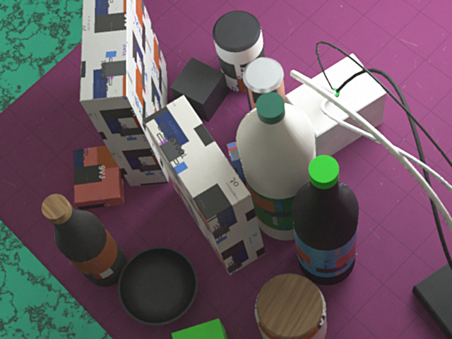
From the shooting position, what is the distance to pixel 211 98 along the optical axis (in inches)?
46.46

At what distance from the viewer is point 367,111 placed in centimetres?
111.5

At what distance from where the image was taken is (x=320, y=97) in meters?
1.105

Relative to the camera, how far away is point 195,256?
1.136 metres

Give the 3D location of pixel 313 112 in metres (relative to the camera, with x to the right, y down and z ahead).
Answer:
(0.115, -0.075, 1.098)

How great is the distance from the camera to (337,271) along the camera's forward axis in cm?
104.6

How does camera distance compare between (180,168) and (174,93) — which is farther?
(174,93)

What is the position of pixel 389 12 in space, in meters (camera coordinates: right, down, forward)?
(0.245, -0.236, 1.251)

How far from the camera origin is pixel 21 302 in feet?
6.605

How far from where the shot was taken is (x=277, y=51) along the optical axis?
124.7 cm

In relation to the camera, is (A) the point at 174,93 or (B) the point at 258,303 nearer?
(B) the point at 258,303

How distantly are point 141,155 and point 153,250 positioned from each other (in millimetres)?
131

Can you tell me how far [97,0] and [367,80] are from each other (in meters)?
0.367

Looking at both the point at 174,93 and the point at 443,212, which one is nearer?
the point at 443,212

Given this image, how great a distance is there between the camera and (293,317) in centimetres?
97.0

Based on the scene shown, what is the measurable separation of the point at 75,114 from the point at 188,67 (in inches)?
7.53
